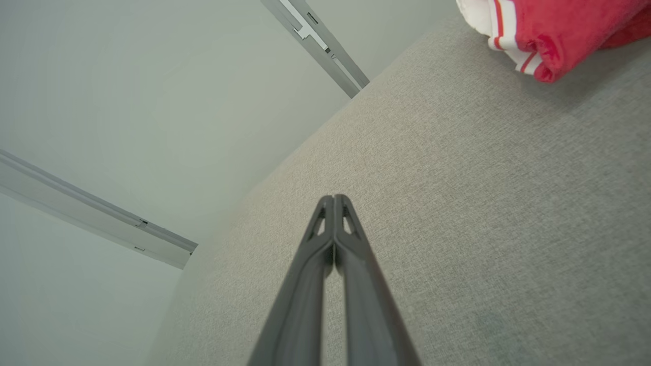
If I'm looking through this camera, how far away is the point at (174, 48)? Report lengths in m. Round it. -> 0.68m.
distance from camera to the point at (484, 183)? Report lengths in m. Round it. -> 0.19m.
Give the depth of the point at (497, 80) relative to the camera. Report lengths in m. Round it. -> 0.23m.
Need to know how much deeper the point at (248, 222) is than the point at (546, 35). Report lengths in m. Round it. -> 0.31m.
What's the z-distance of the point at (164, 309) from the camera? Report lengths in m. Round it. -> 0.88m.
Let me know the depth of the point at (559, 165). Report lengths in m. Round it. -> 0.16m.
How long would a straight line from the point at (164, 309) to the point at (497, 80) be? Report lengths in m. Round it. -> 1.14m.
